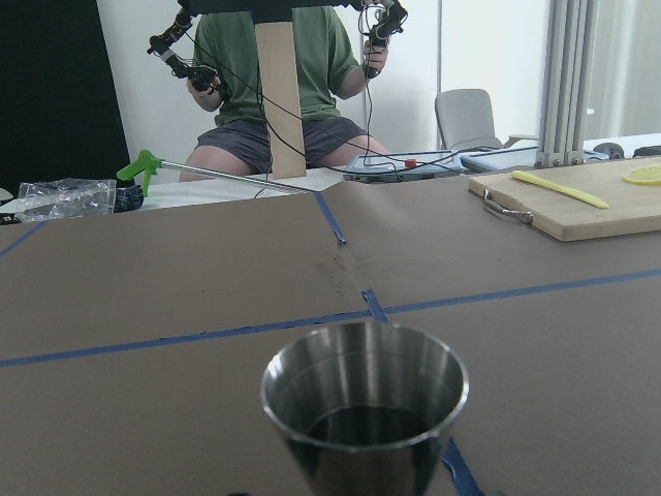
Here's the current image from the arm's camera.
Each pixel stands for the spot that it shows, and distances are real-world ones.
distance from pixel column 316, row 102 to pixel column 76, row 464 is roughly 157.3 cm
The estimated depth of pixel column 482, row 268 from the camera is 44.1 cm.
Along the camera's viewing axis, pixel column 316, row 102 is 169.0 cm out.
